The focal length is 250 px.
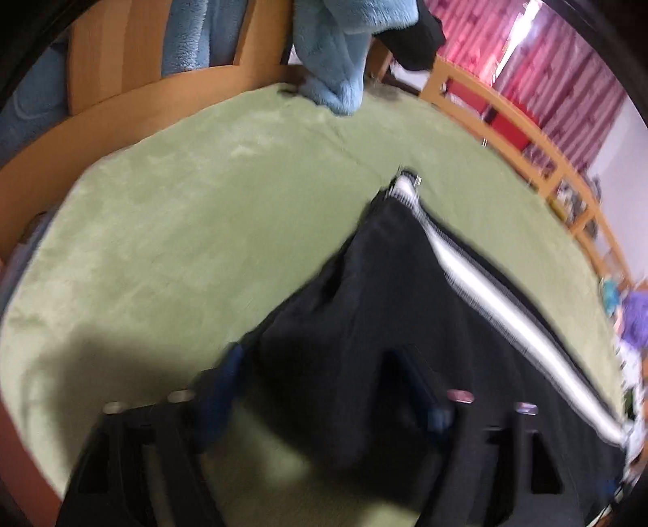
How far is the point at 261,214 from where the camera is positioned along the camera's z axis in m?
0.178

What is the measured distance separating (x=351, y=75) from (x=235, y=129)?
278 mm

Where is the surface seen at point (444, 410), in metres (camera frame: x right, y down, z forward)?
(0.041, 0.043, 0.068)

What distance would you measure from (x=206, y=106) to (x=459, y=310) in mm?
386

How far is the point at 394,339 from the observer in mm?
148

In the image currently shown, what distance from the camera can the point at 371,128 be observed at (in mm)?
388

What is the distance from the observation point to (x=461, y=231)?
27.6 cm

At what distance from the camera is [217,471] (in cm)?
8.3

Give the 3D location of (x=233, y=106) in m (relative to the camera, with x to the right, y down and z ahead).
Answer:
(-0.121, -0.244, 0.271)

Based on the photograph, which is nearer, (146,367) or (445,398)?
(445,398)

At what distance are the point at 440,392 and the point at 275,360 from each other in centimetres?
7.7

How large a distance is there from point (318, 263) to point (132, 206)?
0.148 m

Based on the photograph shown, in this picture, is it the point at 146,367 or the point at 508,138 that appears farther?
the point at 508,138

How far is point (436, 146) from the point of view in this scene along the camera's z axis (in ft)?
1.561

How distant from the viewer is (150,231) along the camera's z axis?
0.137 meters

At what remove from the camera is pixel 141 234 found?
0.439ft

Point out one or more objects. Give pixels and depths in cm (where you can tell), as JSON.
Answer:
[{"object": "light blue blanket", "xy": [344, 53]}, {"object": "pants", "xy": [385, 283], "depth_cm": 17.0}]

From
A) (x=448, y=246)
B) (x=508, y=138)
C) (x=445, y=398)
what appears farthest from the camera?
(x=508, y=138)
